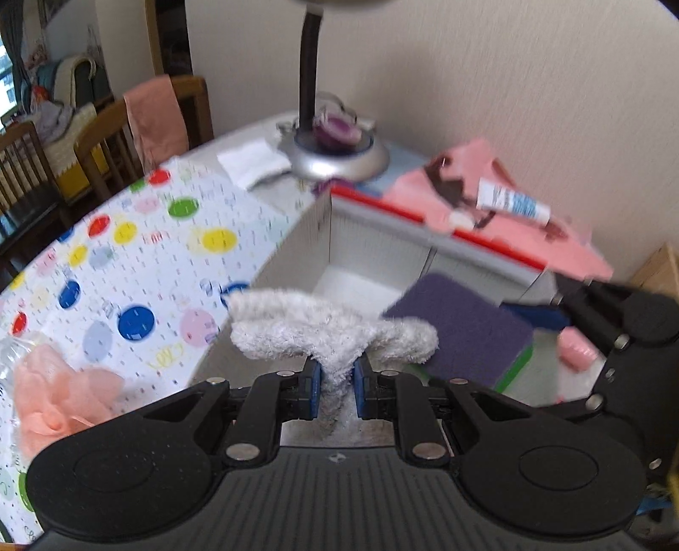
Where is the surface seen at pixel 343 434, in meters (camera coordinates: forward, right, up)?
(0.127, 0.003, -0.067)

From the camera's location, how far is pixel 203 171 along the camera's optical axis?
0.44m

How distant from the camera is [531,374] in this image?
195 millimetres

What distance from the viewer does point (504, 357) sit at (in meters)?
0.17

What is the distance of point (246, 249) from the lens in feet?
1.15

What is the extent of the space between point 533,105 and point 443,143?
185 mm

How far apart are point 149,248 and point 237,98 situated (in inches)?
23.81

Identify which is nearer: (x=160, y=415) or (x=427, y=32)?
(x=160, y=415)

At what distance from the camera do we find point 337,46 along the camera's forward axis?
48.1 cm

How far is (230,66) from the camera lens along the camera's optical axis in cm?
66.5

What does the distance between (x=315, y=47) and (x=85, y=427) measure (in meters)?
0.49

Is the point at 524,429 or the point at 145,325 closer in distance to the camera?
the point at 524,429

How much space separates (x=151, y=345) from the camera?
0.27m

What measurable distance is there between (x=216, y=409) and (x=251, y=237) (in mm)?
306

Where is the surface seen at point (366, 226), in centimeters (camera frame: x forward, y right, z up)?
(27.8, 2.7, 4.8)

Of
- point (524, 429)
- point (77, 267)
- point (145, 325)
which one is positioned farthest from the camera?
point (77, 267)

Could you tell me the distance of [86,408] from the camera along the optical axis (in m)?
0.16

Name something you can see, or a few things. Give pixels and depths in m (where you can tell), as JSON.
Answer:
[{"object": "peach mesh pouf", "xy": [59, 389]}, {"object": "dotted tablecloth", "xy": [127, 254], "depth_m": 0.338}]
